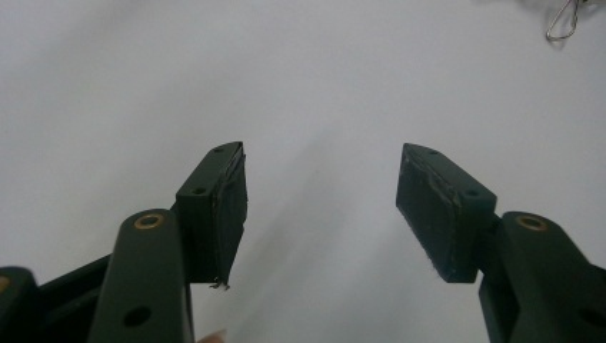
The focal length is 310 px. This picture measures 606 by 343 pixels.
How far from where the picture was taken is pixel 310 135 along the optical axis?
16.9cm

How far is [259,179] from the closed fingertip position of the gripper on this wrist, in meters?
0.06

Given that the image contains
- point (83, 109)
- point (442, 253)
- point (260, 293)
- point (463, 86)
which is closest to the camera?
point (442, 253)

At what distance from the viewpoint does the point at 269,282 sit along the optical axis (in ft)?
0.47

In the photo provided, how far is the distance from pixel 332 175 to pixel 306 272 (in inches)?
1.98

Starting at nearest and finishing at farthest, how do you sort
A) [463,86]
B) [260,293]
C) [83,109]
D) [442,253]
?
1. [442,253]
2. [260,293]
3. [83,109]
4. [463,86]

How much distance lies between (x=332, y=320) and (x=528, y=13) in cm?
23.3

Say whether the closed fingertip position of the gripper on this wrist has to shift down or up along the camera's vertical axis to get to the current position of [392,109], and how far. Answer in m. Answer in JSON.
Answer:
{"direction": "up", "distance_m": 0.031}

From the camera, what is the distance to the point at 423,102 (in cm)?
18.0

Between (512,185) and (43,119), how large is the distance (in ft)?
0.83

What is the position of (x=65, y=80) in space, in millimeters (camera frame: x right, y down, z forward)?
(-130, -50, 168)

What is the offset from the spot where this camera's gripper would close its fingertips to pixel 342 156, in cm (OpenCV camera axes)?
(1.6, -0.4, 5.8)

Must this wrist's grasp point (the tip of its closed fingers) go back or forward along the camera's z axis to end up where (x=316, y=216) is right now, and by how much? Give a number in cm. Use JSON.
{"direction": "forward", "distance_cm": 4.7}

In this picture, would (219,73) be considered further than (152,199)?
Yes

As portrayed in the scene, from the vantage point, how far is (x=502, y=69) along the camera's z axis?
0.19 metres

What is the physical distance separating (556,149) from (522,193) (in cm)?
3.8

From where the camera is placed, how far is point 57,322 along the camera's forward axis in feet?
0.20

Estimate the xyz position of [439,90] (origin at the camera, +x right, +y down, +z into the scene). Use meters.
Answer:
(0.081, -0.048, 0.184)

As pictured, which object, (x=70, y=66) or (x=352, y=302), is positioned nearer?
(x=352, y=302)

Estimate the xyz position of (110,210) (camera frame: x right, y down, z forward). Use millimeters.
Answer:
(-92, 19, 148)

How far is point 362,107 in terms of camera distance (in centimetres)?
17.6

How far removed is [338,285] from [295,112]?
9.3 cm

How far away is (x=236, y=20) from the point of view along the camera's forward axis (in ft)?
0.62

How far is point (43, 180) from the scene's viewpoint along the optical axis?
0.493ft

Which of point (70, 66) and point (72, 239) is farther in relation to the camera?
point (70, 66)

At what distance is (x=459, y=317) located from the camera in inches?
5.71

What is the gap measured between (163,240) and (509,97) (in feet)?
0.67
